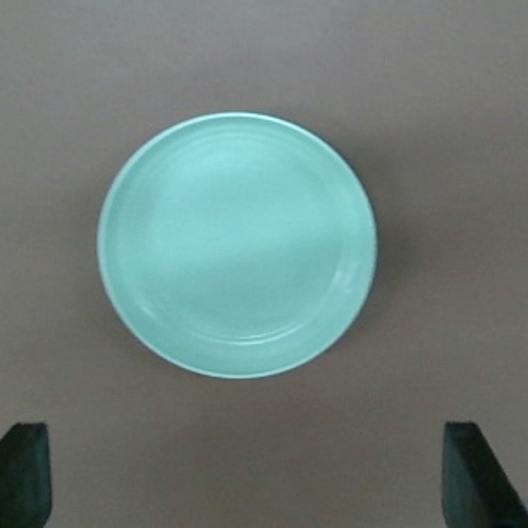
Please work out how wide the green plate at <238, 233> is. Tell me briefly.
Best guess: 7.9 in.
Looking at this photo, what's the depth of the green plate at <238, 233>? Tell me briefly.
I'd estimate 19.6 in.
